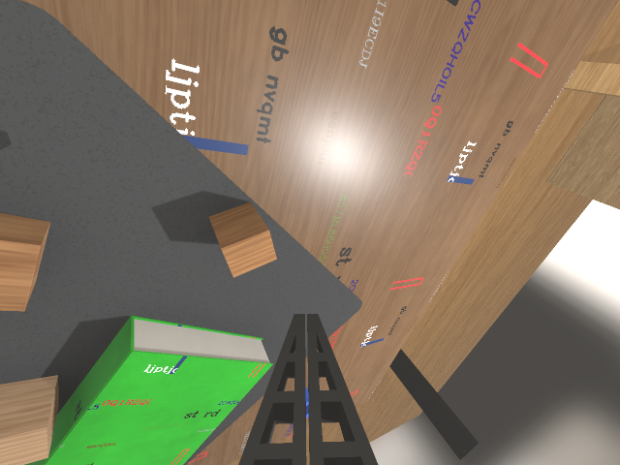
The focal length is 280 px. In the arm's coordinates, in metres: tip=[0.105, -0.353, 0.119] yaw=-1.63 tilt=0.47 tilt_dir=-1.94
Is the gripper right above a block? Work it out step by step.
Block: at (243, 238)
Spot straight below the gripper: (235, 197)
Error right in the picture ≈ -0.006 m (as if seen from straight overhead; perspective puts the point's pixel right of the landing spot)
Error up in the picture ≈ -0.008 m
Picture right, in the arm's axes = (cos(yaw), sin(yaw)) = (cos(-1.63), sin(-1.63)) = (-0.059, -0.998)
Picture up, in the arm's axes = (-sin(yaw), cos(yaw)) = (0.998, -0.059)
Move = error right · picture right + error up · picture up = -0.006 · (-0.059, -0.998) + (-0.008) · (0.998, -0.059) = (-0.008, 0.006) m
New position = tip + move = (0.105, -0.353) + (-0.008, 0.006) = (0.097, -0.347) m
Distance to move = √((-0.008)² + 0.006²) = 0.010 m
Lined up (within 0.02 m)? 0.010 < 0.02, so yes
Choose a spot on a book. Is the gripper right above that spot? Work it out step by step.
Book: at (155, 394)
Spot straight below the gripper: (235, 197)
Error right in the picture ≈ -0.097 m
Error up in the picture ≈ -0.142 m
Picture right, in the arm's axes = (cos(yaw), sin(yaw)) = (cos(-1.63), sin(-1.63)) = (-0.059, -0.998)
Picture up, in the arm's axes = (-sin(yaw), cos(yaw)) = (0.998, -0.059)
Move = error right · picture right + error up · picture up = -0.097 · (-0.059, -0.998) + (-0.142) · (0.998, -0.059) = (-0.136, 0.105) m
New position = tip + move = (0.105, -0.353) + (-0.136, 0.105) = (-0.031, -0.248) m
Distance to move = √((-0.136)² + 0.105²) = 0.172 m
Lined up (within 0.02 m)? 0.172 ≥ 0.02, so no
